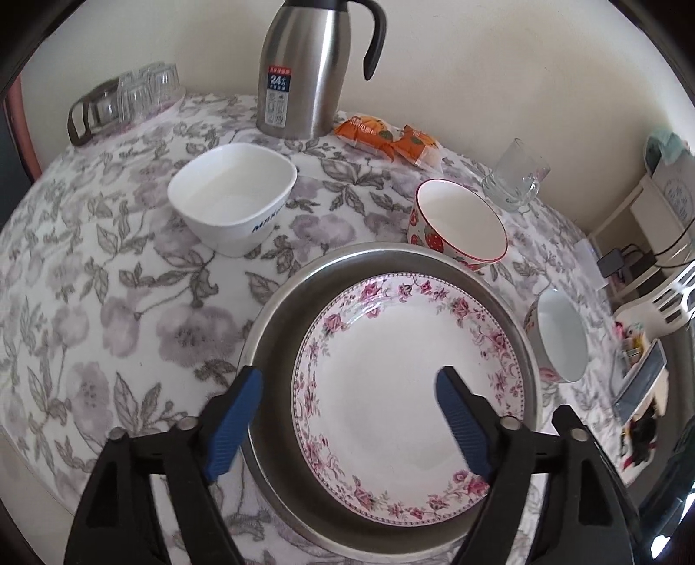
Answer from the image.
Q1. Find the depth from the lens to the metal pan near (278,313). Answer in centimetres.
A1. 16.1 cm

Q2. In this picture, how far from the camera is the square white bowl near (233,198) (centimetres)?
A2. 25.9 cm

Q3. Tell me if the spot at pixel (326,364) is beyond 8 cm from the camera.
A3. yes

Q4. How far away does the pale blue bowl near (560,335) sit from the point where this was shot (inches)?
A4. 9.9 in

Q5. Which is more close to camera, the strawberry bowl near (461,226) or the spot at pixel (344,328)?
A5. the spot at pixel (344,328)

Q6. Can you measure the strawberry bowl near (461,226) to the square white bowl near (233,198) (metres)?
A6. 0.270 m

